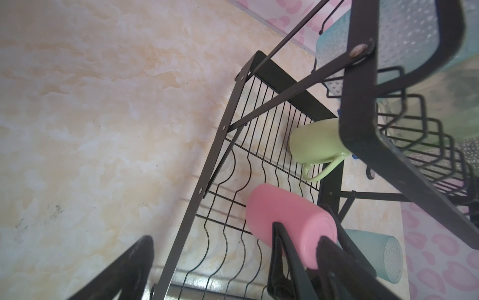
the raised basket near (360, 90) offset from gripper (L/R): Right 7 cm
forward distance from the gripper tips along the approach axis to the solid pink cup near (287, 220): 7 cm
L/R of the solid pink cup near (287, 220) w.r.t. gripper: Right
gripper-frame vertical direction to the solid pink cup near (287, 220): Down
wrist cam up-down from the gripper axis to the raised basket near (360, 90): Up 7 cm
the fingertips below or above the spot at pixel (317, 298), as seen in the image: Above
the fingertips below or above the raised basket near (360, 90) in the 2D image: Below
